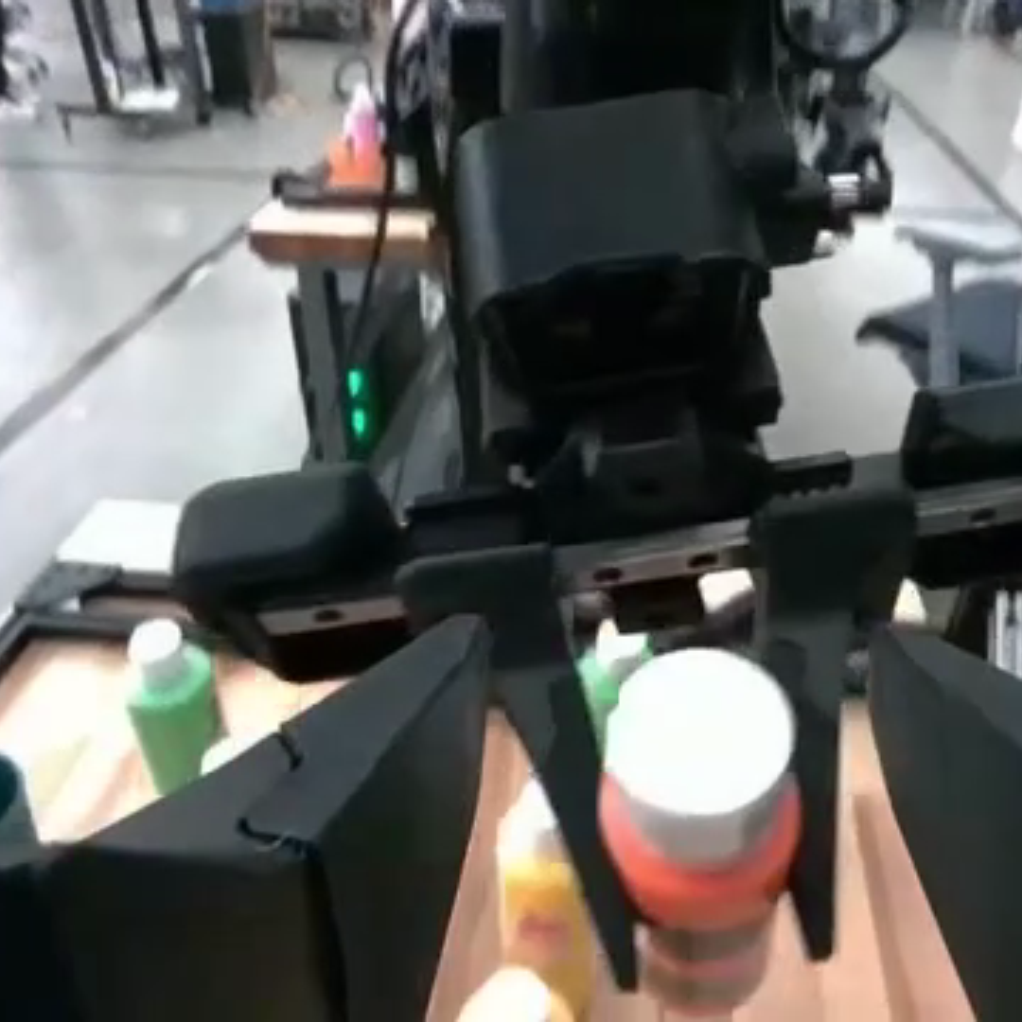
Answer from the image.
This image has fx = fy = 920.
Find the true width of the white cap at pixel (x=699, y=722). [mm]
About 28mm.

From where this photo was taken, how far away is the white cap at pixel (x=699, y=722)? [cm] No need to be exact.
I'd estimate 15cm.

